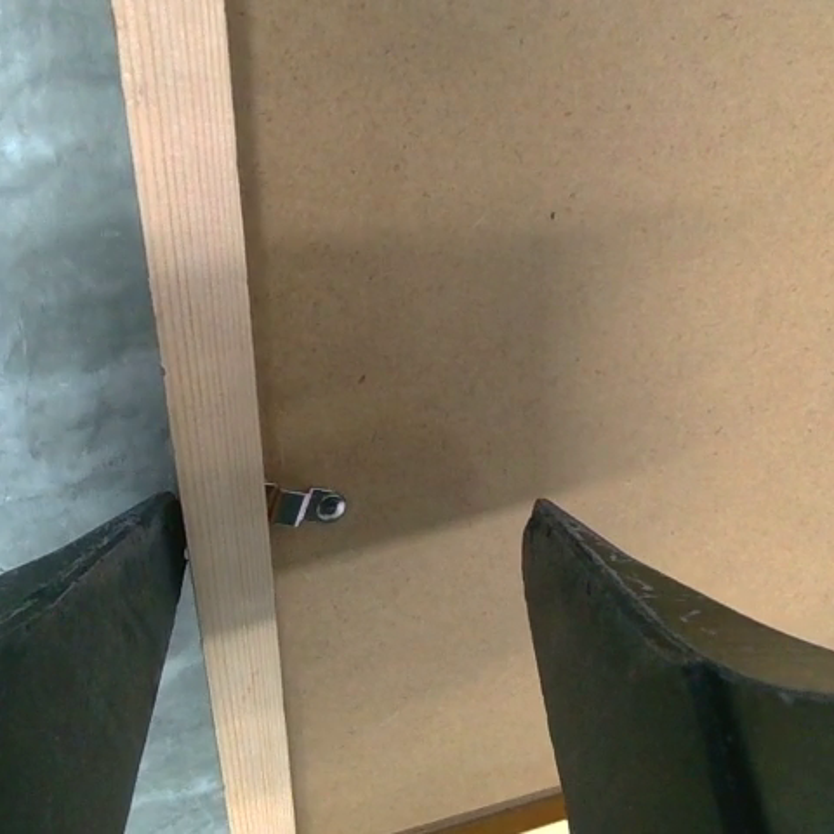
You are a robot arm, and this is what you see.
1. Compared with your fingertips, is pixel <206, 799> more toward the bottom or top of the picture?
bottom
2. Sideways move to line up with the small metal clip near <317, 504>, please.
left: 0.8 centimetres
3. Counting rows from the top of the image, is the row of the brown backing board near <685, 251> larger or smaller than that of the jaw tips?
smaller
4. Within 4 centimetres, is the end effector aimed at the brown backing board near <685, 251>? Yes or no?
no
